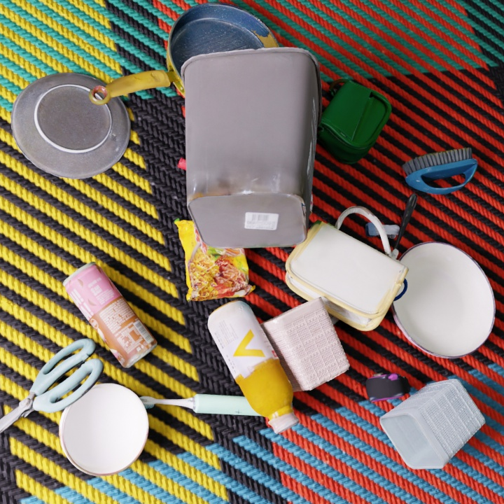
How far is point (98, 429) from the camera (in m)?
0.798
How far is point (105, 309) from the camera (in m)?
0.855
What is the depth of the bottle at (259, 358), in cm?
89.8
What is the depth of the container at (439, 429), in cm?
95.6
